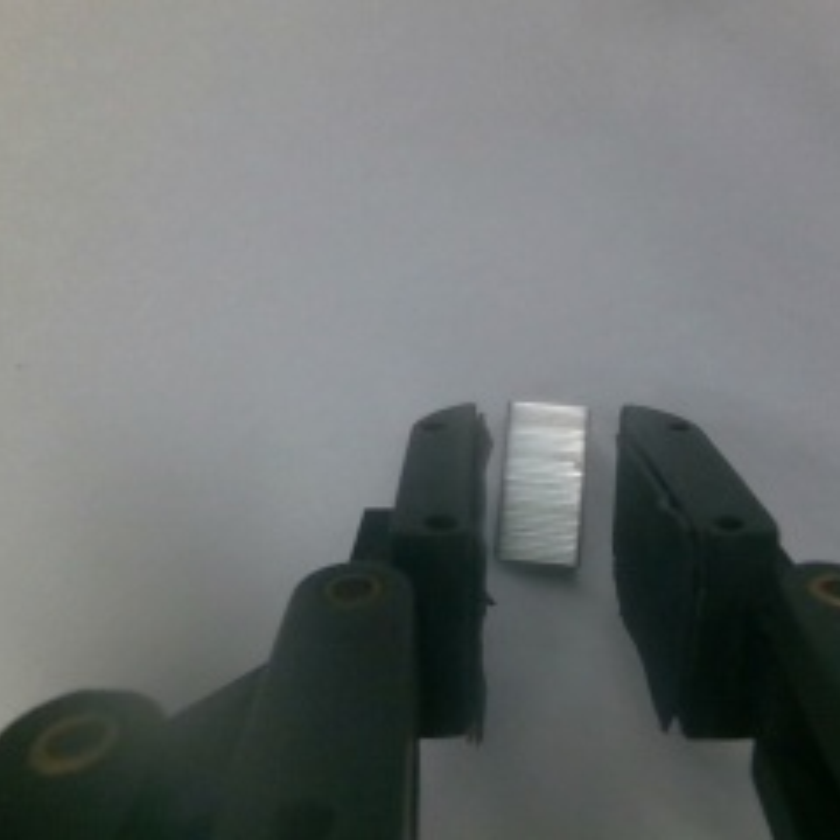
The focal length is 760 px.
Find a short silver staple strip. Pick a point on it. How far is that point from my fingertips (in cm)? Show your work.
Where the fingertips would meet: at (542, 463), depth ≈ 11.2 cm
Short silver staple strip: at (544, 481), depth ≈ 12.2 cm
Ahead = object depth - fingertip depth = 12.2 - 11.2 = 1.0 cm
Right of the fingertips ≈ 0.1 cm
Down from the fingertips ≈ 0.4 cm
Total distance = sqrt(ahead^2 + right^2 + down^2) = sqrt(1.0^2 + 0.1^2 + 0.4^2) = 1.1 cm
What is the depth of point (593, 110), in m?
0.138
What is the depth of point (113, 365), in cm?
13.3
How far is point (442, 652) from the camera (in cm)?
7.3
